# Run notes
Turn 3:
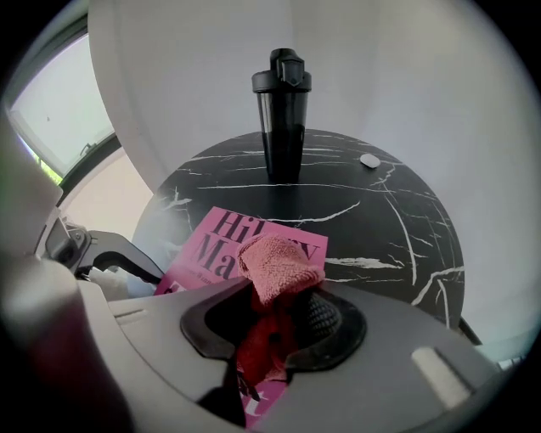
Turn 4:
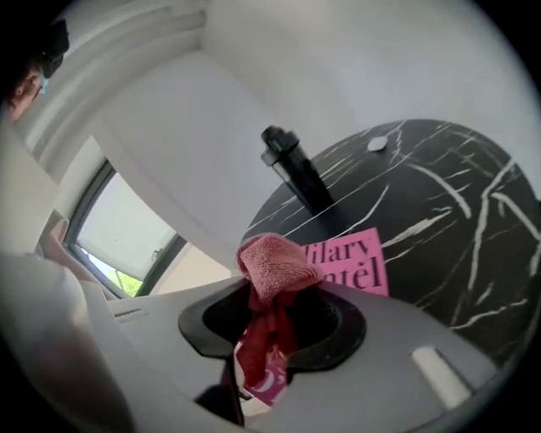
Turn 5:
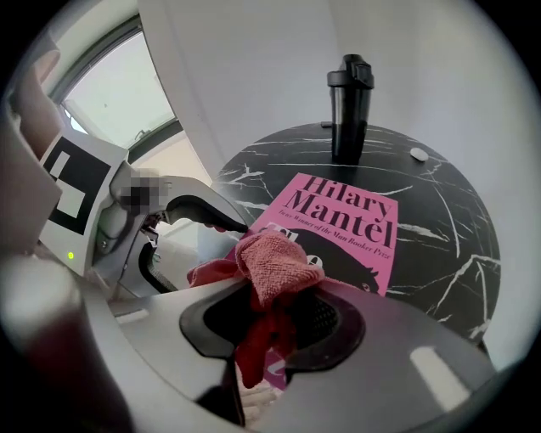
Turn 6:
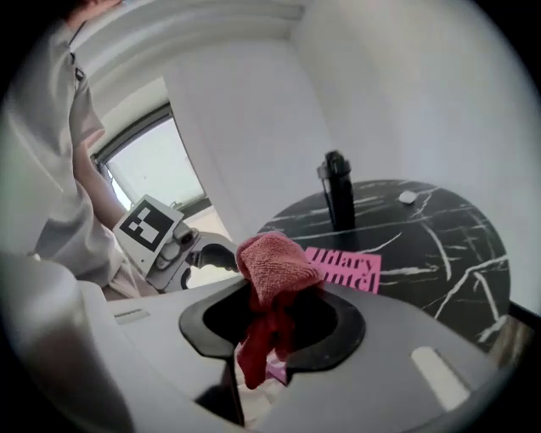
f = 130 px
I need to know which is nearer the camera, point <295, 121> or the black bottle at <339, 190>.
black bottle at <339, 190>
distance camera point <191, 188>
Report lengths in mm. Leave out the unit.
1064
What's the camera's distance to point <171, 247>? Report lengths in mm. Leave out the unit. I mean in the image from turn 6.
140
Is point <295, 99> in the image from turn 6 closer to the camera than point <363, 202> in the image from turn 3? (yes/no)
No
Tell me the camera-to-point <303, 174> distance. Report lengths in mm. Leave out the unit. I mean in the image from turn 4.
255
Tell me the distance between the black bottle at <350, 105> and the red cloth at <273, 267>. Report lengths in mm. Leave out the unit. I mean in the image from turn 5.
281
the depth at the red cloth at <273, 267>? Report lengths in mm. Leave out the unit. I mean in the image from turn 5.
75
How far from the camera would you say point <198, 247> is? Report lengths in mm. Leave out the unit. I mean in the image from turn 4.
655
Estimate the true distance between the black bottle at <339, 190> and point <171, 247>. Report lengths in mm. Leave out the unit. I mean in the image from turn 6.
356
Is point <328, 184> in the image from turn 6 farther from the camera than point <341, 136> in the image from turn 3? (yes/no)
No
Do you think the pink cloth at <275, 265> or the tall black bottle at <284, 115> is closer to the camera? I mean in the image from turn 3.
pink cloth
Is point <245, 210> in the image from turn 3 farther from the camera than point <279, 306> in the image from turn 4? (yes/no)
Yes
